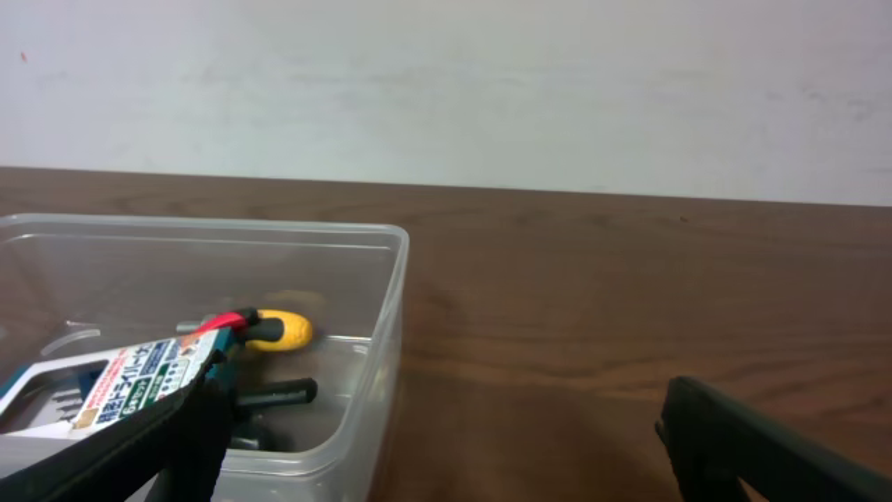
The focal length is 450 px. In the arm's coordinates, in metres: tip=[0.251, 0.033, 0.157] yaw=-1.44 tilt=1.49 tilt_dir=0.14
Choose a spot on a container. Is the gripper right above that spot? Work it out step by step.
Container: at (109, 278)
Spot straight below the gripper: below the picture
Offset right in the picture ≈ -0.268 m
Offset up in the picture ≈ 0.227 m
Picture right, in the arm's axes = (cos(yaw), sin(yaw)) = (cos(-1.44), sin(-1.44)) = (0.130, -0.991)
Picture up, in the arm's axes = (-sin(yaw), cos(yaw)) = (0.991, 0.130)
Move = offset right × picture right + offset up × picture up = -0.268 × (0.130, -0.991) + 0.227 × (0.991, 0.130) = (0.190, 0.295) m
New position = tip + move = (0.251, 0.033) + (0.190, 0.295) = (0.441, 0.328) m
Length of the move = √(0.190² + 0.295²) = 0.351 m
Lined up (within 0.02 m)? 0.351 ≥ 0.02, so no
